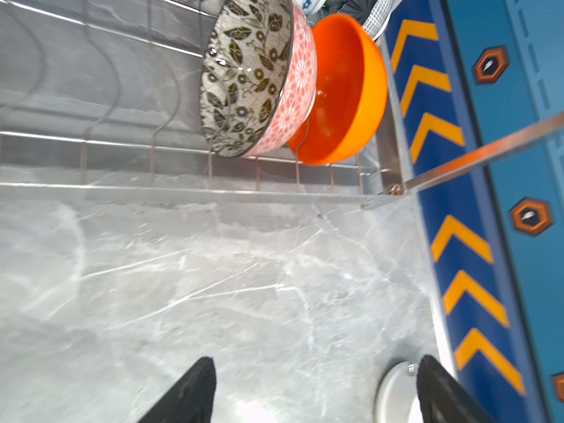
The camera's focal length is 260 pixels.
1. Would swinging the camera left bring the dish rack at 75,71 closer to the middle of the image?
yes
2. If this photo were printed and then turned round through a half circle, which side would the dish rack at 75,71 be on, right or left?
right
